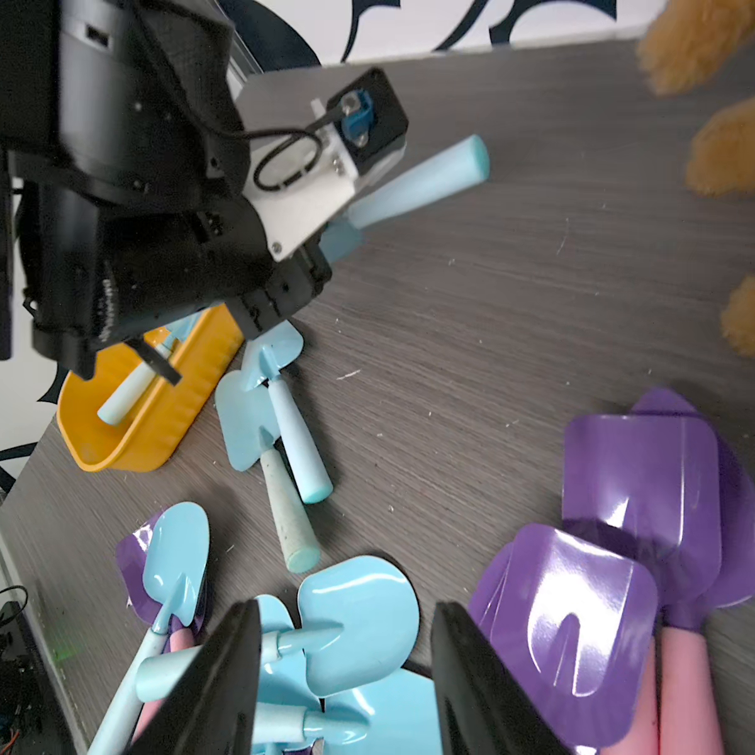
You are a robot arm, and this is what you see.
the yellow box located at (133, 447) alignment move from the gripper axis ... left: 20.8 centimetres, down: 14.1 centimetres
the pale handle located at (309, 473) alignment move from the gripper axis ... left: 3.5 centimetres, down: 11.5 centimetres
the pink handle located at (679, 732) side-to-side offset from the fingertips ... right: 14.0 centimetres
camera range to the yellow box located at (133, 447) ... 39.7 centimetres
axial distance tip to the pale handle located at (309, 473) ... 19.6 centimetres
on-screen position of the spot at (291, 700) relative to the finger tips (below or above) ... below
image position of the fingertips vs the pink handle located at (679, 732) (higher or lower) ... higher
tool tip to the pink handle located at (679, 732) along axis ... 3.8 centimetres
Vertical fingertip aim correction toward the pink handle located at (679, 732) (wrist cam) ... down
